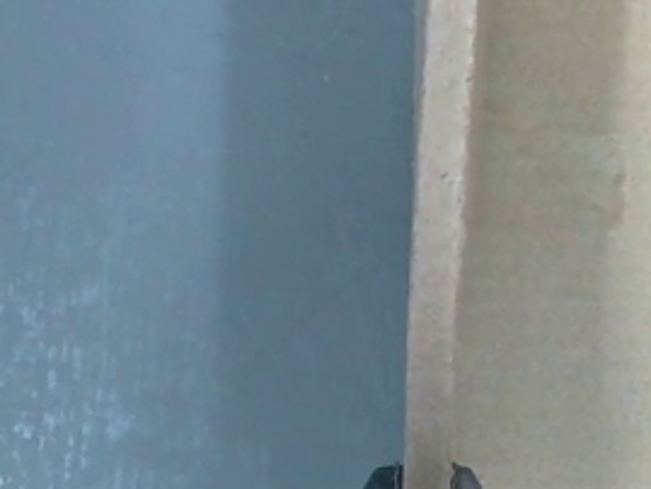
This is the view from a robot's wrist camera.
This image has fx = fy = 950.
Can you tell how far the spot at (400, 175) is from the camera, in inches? ~6.4 inches
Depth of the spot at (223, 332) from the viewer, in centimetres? ~16.1 centimetres
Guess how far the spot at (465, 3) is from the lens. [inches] ~4.1 inches
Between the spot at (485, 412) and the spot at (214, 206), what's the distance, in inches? ~2.3 inches
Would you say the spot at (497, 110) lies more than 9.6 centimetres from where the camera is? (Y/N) Y
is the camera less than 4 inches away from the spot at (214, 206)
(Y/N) N
